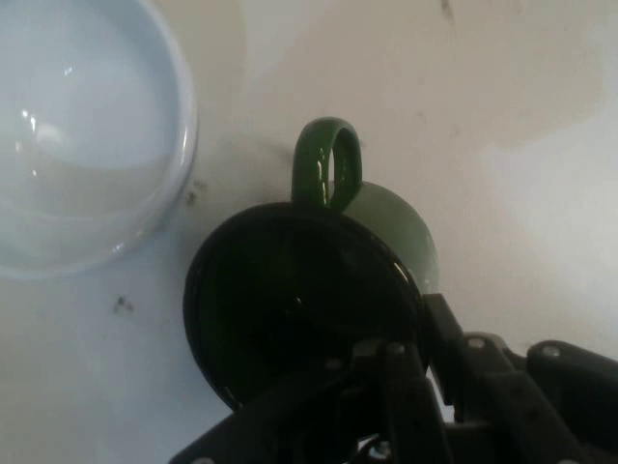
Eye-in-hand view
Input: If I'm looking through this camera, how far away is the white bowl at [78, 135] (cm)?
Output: 32.2 cm
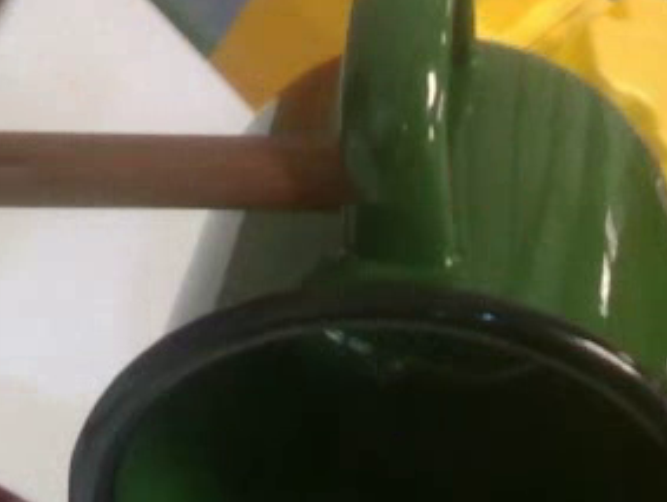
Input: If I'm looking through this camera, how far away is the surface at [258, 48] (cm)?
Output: 93.5 cm
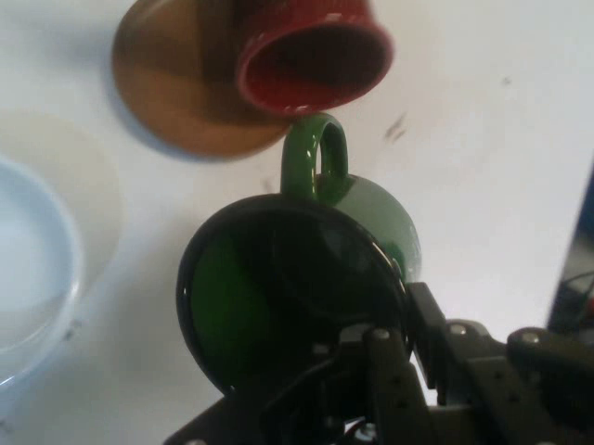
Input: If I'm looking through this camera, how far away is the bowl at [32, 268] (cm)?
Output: 38.5 cm
